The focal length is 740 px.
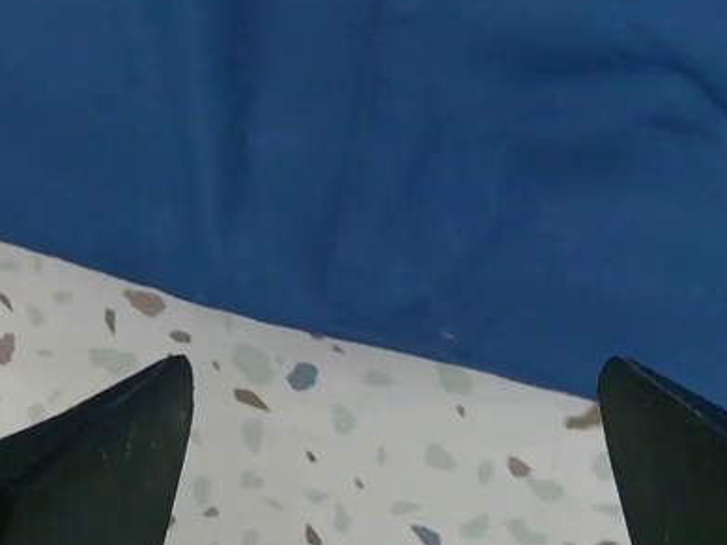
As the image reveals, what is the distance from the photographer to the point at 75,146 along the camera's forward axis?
1.059 feet

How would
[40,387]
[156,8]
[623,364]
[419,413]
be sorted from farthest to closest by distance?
[40,387], [419,413], [156,8], [623,364]

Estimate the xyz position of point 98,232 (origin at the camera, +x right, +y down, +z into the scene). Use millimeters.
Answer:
(-117, -18, 331)

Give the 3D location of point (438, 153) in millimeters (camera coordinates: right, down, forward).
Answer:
(24, -38, 237)

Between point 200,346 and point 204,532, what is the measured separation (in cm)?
10.1

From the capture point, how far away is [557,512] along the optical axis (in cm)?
31.3

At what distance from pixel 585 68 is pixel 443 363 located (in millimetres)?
130

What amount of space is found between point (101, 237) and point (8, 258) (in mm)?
58

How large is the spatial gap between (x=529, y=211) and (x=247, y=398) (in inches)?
6.73

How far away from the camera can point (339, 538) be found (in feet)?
1.144

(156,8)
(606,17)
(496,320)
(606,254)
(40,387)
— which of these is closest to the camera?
(606,17)

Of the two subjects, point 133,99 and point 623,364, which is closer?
point 623,364

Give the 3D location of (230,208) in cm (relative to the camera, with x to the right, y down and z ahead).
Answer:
(-5.3, -2.6, 30.0)

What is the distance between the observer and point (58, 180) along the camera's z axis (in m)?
0.329

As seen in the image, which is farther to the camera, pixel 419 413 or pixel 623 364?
pixel 419 413

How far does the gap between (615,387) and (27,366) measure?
319 millimetres

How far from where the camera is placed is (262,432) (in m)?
0.343

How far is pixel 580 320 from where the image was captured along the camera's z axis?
24.7 cm

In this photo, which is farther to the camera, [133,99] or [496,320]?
[133,99]

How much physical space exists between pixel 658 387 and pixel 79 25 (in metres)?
0.278

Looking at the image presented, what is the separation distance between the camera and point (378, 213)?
0.840ft

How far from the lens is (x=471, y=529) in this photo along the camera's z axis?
32.7 centimetres

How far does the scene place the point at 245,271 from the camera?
0.306m
